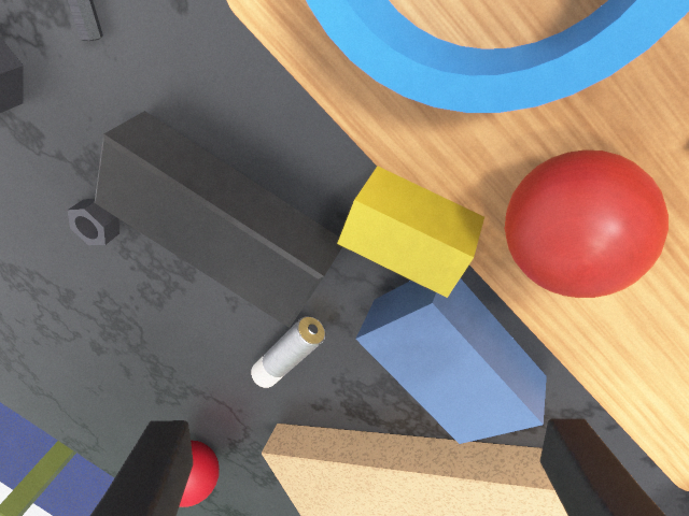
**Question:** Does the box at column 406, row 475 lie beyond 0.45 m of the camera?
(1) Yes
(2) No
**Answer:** (2) No

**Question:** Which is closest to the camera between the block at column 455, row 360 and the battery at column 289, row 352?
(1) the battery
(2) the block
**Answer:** (2) the block

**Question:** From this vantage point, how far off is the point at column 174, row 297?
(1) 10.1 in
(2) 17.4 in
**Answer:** (1) 10.1 in

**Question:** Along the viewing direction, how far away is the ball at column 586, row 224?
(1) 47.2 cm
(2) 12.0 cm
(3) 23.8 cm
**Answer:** (2) 12.0 cm

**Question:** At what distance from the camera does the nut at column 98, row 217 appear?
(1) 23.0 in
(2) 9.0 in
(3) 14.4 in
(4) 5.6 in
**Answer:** (2) 9.0 in

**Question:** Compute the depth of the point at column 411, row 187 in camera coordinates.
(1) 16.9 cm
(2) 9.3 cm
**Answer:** (1) 16.9 cm

